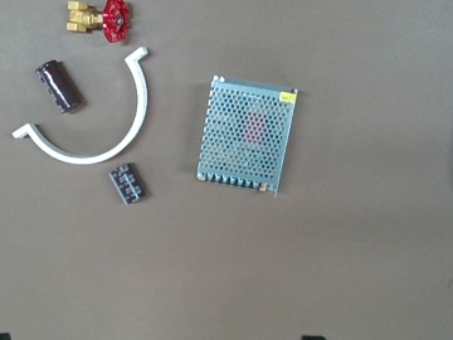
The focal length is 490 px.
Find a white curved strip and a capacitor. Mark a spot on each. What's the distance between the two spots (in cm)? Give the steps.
White curved strip: at (27, 131), depth ≈ 61.0 cm
Capacitor: at (52, 74), depth ≈ 58.9 cm
Offset in the image plane ≈ 7.6 cm
Depth offset = 61.0 − 58.9 = 2.1 cm
Straight-line distance = √(offset in the image plane² + depth offset²) = √(7.6² + 2.1²) = 7.9 cm
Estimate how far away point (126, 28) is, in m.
0.585
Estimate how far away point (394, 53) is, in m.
0.576
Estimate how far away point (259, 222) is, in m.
0.631
